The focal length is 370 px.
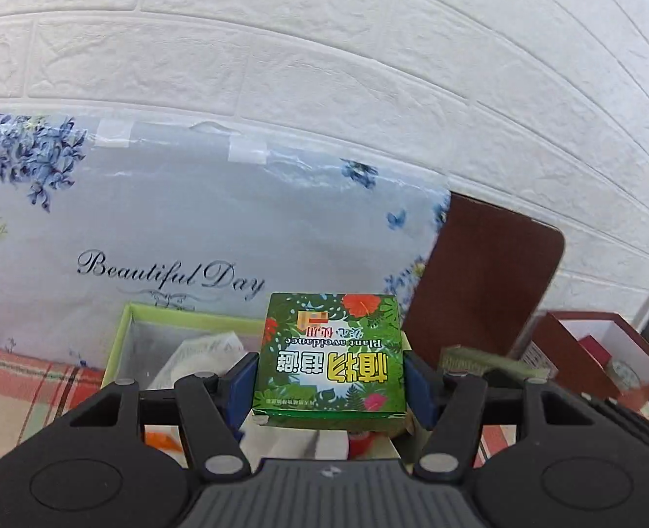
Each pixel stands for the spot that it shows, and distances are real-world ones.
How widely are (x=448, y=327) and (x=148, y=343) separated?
0.33m

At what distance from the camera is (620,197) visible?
41.2cm

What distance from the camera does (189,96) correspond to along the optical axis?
251 millimetres

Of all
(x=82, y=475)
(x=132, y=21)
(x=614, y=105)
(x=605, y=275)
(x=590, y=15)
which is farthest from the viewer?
(x=605, y=275)

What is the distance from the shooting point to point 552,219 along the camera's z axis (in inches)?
15.63

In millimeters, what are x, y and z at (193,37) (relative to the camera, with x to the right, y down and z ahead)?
(-100, -173, 227)

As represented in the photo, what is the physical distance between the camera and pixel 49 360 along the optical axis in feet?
1.02

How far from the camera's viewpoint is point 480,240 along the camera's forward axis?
358 millimetres

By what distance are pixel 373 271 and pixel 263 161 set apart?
0.15m

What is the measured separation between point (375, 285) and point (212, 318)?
15.8 centimetres

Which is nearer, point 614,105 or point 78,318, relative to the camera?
point 78,318

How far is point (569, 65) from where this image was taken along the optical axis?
11.49 inches

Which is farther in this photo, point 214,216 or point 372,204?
point 372,204

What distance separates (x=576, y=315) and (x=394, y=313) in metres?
0.54

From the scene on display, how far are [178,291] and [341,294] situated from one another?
202mm

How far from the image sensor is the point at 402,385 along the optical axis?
132mm

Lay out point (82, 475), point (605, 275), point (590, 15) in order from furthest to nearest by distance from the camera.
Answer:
point (605, 275), point (590, 15), point (82, 475)

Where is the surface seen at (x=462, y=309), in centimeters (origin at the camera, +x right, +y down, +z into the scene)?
(16.0, 5.3, 40.1)

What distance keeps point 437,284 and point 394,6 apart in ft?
0.90

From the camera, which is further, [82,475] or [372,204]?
[372,204]

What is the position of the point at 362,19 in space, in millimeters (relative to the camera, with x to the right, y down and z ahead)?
(30, -197, 245)

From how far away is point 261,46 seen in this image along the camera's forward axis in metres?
0.24

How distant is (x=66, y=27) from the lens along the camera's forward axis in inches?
7.45
